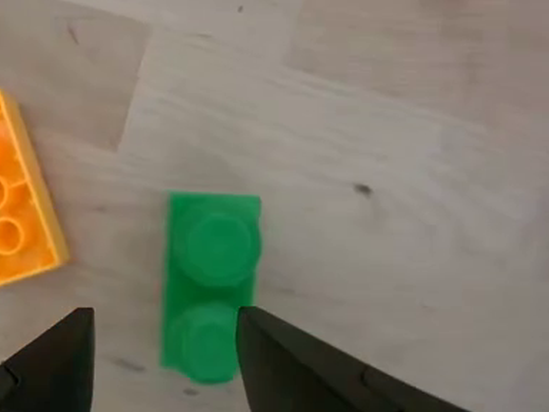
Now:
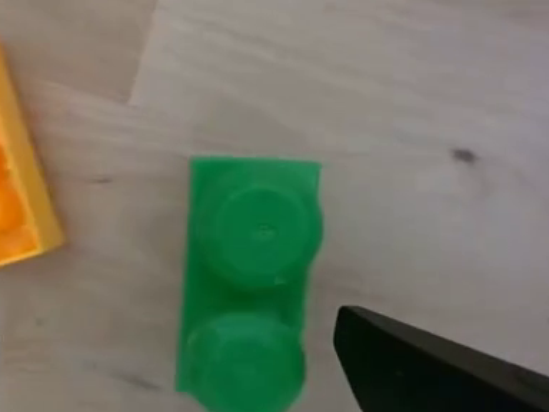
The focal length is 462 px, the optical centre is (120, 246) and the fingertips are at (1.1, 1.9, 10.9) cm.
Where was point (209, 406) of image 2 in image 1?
[190, 374]
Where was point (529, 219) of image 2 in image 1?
[408, 234]
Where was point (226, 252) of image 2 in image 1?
[197, 262]
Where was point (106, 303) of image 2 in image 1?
[103, 304]
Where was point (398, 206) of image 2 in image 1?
[318, 226]
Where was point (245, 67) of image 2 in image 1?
[204, 125]
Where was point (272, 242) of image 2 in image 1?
[227, 255]
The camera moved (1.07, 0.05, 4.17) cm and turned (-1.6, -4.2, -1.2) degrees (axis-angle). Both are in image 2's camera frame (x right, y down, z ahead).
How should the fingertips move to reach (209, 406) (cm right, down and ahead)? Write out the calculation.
In image 1: (190, 374)
Lens distortion: small
Without the rotation = (190, 374) rotated by (1.6, 4.2, 1.2) degrees = (222, 364)
Shift in y = 364 - 406 = -42 px
Pixels from centre = 364 - 246 = 118 px
Depth = (focal length * move down - pixels from centre * move ahead) / shift = (462 * 0.05 - 118 * 4.17) / (-42) = (23.1 - 492.06) / (-42) = -468.96 / (-42) = 11.2 cm
Right of the camera = (x - centre x) * depth / focal length = (209 - 120) * 11.2 / 462 = 2.2 cm
Down from the camera = (y - centre y) * depth / focal length = (406 - 246) * 11.2 / 462 = 3.9 cm
Offset = (right, down, depth) - fingertips = (2.2, 3.9, 11.2) - (1.1, 1.9, 10.9) = (1.1, 2.0, 0.3) cm
Between the fingers? no
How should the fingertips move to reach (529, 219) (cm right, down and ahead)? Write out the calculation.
In image 1: (408, 234)
Lens distortion: small
Without the rotation = (408, 234) rotated by (1.6, 4.2, 1.2) degrees = (458, 227)
Shift in x = 458 - 529 = -71 px
Pixels from centre = 458 - 120 = 338 px
Depth = (focal length * move right - pixels from centre * move ahead) / shift = (462 * 1.07 - 338 * 4.17) / (-71) = (494.34 - 1409.46) / (-71) = -915.12 / (-71) = 12.9 cm
Right of the camera ≈ 11.6 cm
Down from the camera ≈ -0.8 cm
Offset = (right, down, depth) - fingertips = (11.6, -0.8, 12.9) - (1.1, 1.9, 10.9) = (10.5, -2.7, 2.0) cm
Between the fingers? no
